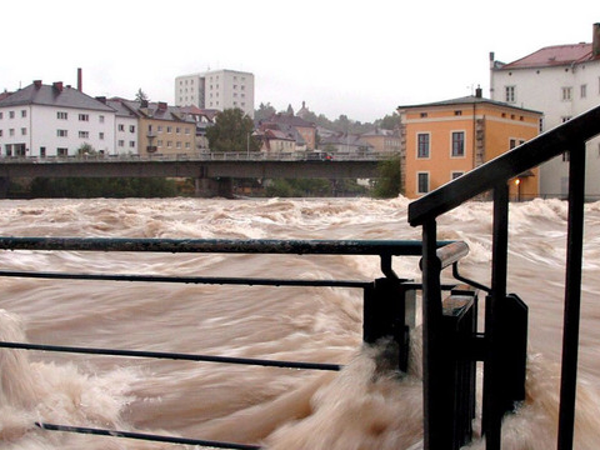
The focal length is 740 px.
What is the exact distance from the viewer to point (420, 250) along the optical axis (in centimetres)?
230

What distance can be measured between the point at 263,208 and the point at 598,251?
875 inches

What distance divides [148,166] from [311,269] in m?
52.0

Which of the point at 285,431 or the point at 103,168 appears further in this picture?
the point at 103,168

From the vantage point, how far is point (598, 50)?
5352cm

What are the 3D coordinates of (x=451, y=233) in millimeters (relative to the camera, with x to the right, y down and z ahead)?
(3920, 210, 18776)

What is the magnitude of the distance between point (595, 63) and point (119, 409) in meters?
55.9

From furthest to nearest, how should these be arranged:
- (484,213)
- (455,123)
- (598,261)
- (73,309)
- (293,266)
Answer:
(455,123) → (484,213) → (598,261) → (293,266) → (73,309)

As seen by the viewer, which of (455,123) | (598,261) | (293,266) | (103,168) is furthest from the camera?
(103,168)

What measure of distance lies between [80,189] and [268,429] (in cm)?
7019

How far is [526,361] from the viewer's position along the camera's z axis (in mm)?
2066

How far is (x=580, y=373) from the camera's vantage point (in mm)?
5770

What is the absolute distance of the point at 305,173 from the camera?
56.8 meters

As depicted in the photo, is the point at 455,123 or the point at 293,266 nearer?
the point at 293,266

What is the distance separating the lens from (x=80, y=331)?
848 centimetres

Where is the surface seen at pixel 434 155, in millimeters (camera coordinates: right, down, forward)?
(9494, -4902, 51472)

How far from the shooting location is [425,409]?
6.01 ft

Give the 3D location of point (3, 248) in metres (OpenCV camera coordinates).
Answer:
(-1.20, 0.09, 3.08)

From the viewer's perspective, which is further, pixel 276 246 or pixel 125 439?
pixel 125 439

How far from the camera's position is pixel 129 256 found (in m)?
16.1

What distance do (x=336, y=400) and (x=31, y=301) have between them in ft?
27.9

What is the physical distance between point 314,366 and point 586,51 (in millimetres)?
58687

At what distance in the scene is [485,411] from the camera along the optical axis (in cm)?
177
